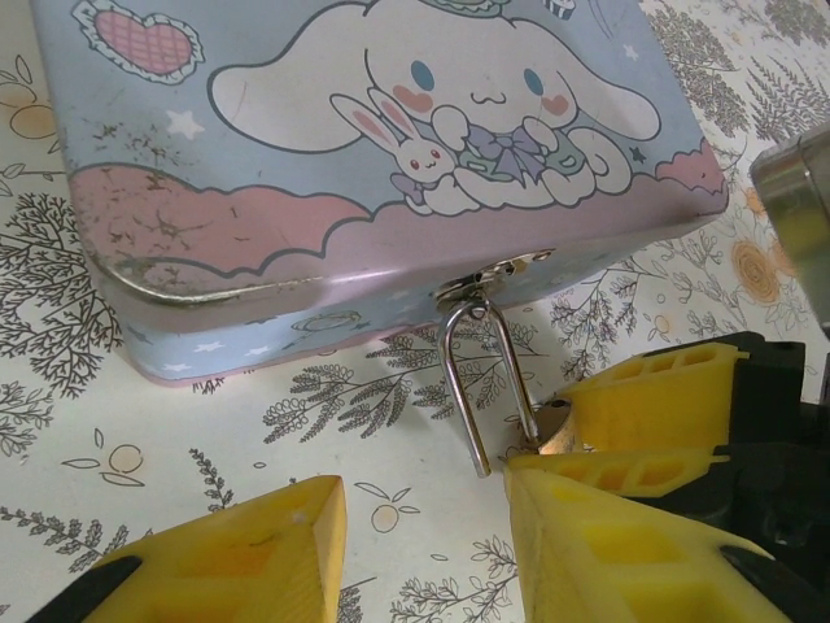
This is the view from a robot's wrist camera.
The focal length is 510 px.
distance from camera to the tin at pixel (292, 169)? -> 4 inches
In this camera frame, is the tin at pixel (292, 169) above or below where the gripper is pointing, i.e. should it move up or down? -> up
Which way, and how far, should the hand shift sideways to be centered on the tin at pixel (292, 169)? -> 1 inch to the left
